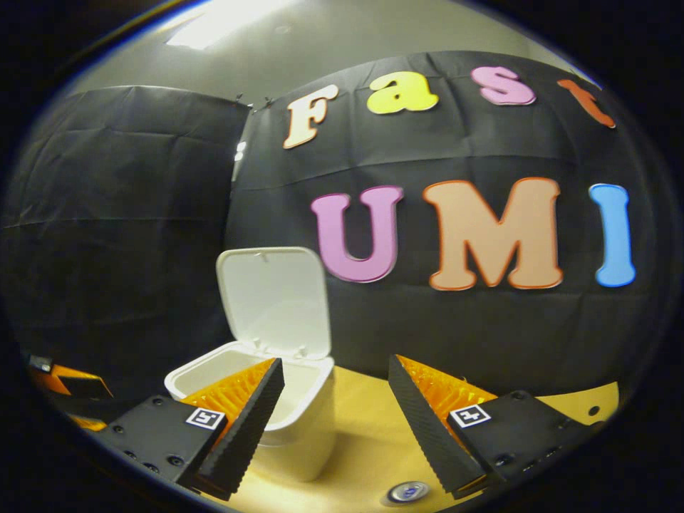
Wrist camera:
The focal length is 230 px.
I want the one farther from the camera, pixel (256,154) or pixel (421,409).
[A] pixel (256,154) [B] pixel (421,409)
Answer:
[A] pixel (256,154)
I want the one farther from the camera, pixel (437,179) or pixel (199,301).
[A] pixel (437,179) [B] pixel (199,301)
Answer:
[B] pixel (199,301)
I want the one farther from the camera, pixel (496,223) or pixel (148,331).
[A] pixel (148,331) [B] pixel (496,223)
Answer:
[A] pixel (148,331)
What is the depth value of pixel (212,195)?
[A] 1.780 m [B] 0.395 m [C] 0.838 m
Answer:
[C] 0.838 m
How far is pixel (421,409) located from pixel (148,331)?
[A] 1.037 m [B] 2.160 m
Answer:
[A] 1.037 m
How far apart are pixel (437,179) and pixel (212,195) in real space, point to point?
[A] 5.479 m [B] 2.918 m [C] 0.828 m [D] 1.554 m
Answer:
[C] 0.828 m
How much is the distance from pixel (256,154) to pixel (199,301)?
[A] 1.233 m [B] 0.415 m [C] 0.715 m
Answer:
[C] 0.715 m
